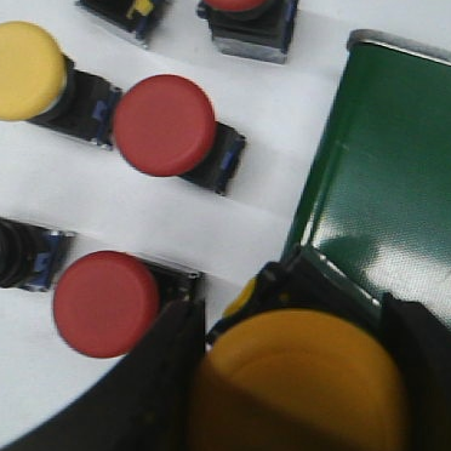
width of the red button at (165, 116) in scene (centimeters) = 4
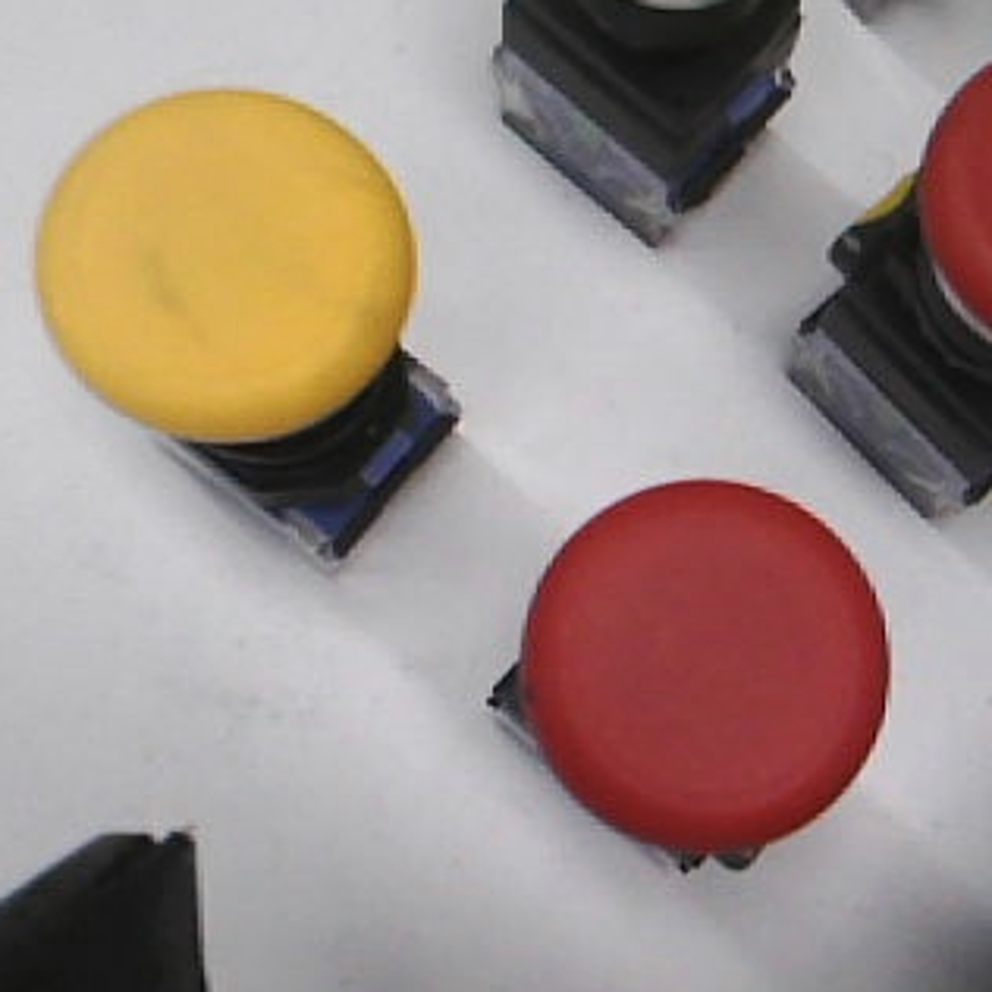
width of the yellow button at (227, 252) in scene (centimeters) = 4
